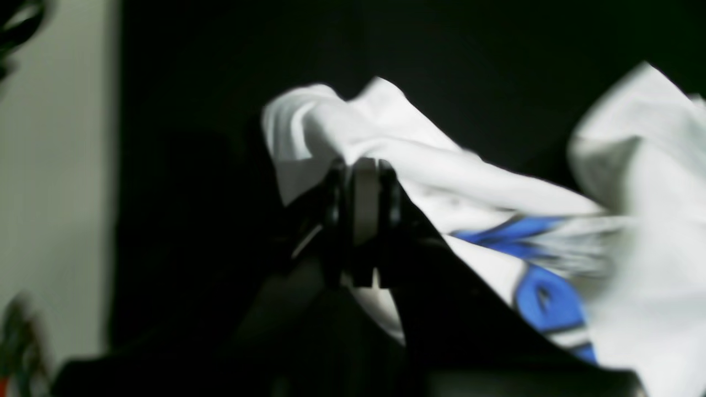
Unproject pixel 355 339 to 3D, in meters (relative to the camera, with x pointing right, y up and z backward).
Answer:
(-0.003, -0.109, -0.236)

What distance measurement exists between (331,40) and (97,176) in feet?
0.80

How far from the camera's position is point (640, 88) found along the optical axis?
0.996ft

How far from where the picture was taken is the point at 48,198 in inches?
9.55

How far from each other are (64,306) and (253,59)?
0.26 m

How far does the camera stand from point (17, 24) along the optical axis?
0.28 m

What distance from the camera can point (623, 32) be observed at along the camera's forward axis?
1.060 ft

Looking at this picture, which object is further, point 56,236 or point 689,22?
point 689,22

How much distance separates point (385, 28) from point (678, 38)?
332 mm

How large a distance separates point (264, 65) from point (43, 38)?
0.21 m

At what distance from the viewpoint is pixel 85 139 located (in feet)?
0.84

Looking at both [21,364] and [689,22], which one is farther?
[689,22]

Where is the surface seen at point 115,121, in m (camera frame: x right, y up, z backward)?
(-0.216, 0.071, -0.264)

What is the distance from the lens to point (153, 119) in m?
0.27

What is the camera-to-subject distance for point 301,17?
30.2 centimetres

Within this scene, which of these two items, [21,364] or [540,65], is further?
[540,65]

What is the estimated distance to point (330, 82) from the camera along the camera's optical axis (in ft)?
0.94

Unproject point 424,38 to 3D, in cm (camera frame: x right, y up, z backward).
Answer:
(6.7, 16.6, -30.5)

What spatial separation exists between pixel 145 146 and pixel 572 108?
15.87 inches

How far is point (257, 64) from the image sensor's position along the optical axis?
0.29m

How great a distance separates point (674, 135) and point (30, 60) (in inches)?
24.40
